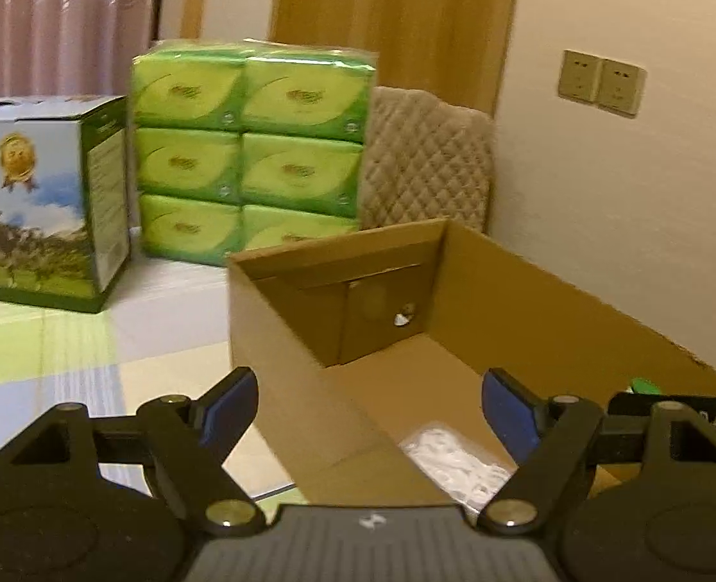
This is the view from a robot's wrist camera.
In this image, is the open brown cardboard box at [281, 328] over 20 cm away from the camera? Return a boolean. true
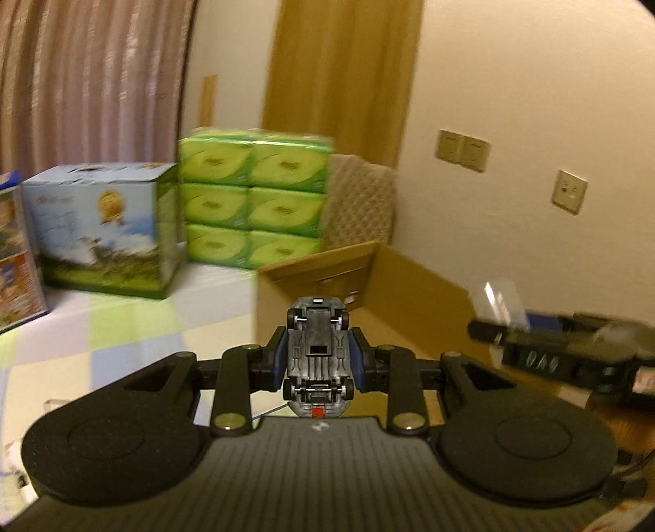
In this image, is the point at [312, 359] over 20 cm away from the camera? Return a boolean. false
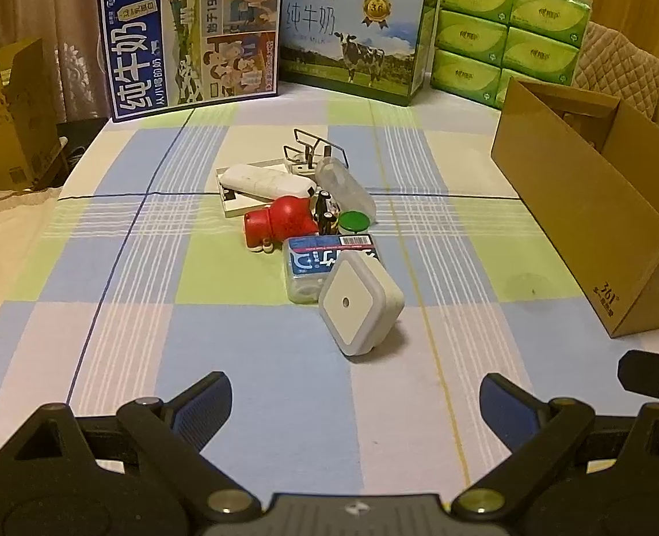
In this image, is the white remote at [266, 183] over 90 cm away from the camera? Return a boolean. false
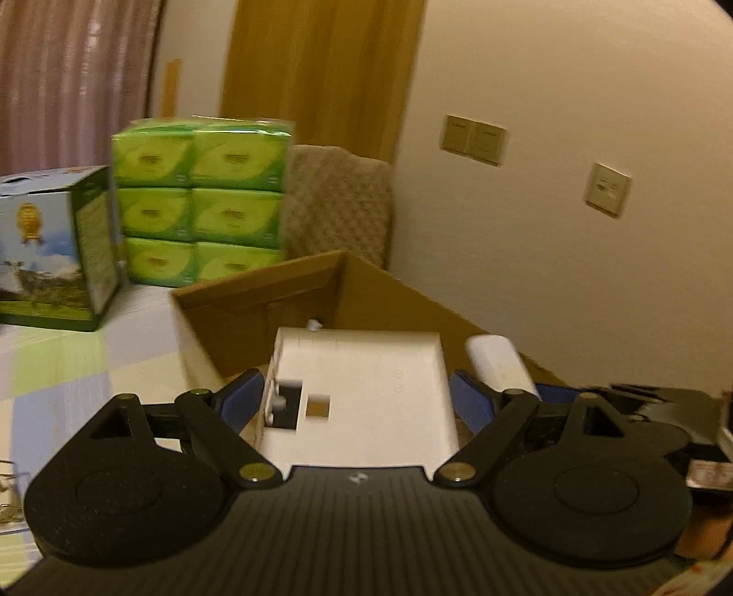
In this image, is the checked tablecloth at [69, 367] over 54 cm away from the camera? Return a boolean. false
